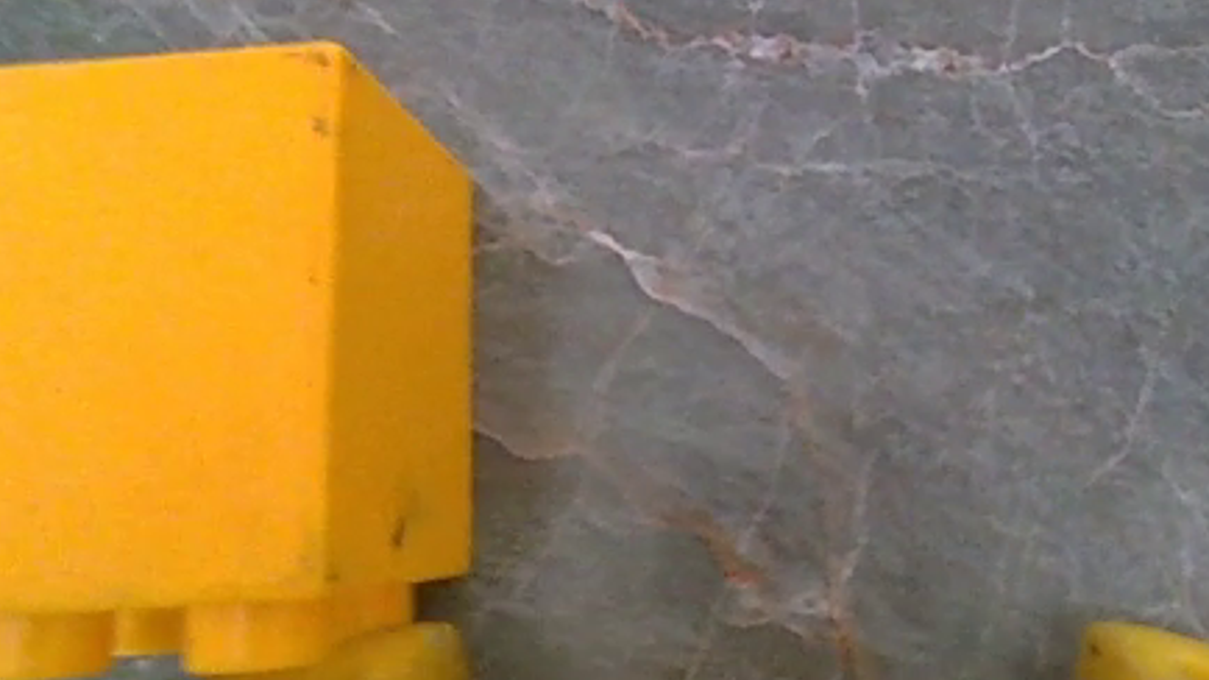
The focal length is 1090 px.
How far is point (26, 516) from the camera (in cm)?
7.0
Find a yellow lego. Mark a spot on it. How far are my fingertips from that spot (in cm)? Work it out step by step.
Where the fingertips would meet: pixel (773, 676), depth ~ 9.3 cm
Yellow lego: pixel (174, 408), depth ~ 7.1 cm
Forward = object depth - fingertip depth = 7.1 - 9.3 = -2.2 cm
Right of the fingertips ~ -4.0 cm
Down from the fingertips ~ -2.6 cm
Total distance = sqrt(forward**2 + right**2 + down**2) = sqrt((-2.2)**2 + (-4.0)**2 + (-2.6)**2) = 5.3 cm
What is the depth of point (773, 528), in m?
0.099
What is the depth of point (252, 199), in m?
0.075
